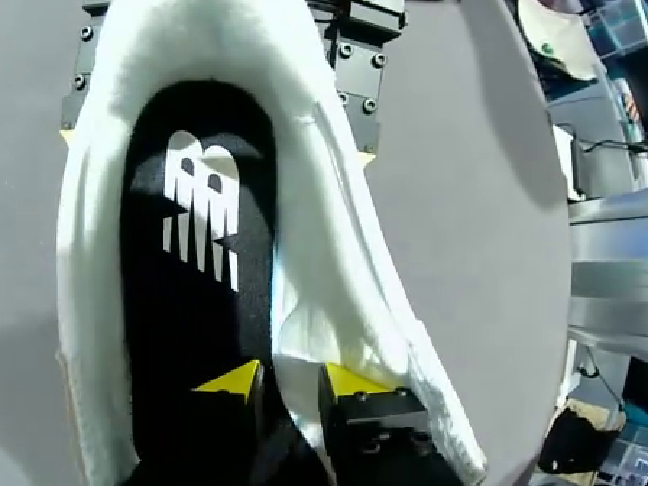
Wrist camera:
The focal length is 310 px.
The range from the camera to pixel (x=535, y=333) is 234 mm.
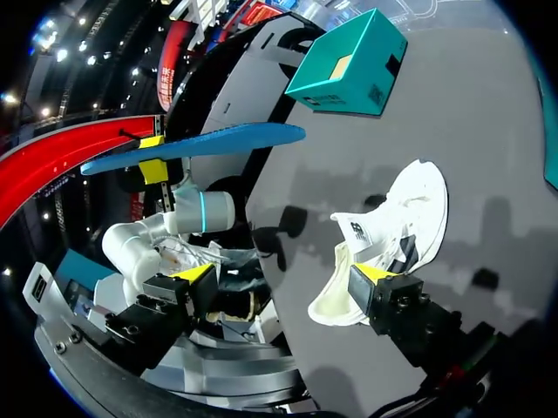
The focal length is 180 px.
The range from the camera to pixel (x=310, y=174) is 572 mm.
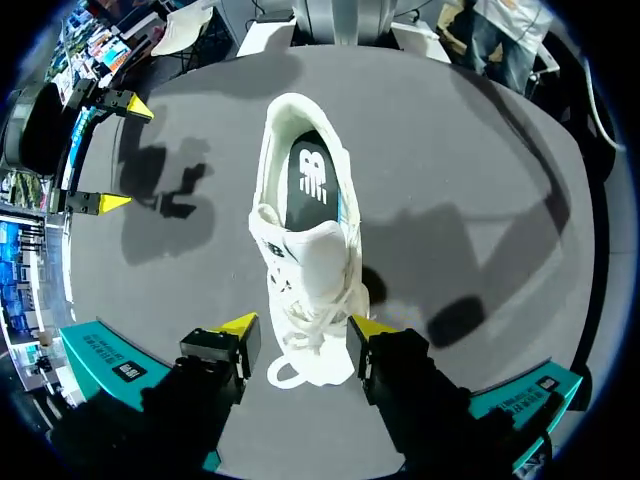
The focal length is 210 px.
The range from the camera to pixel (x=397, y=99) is 250 mm.
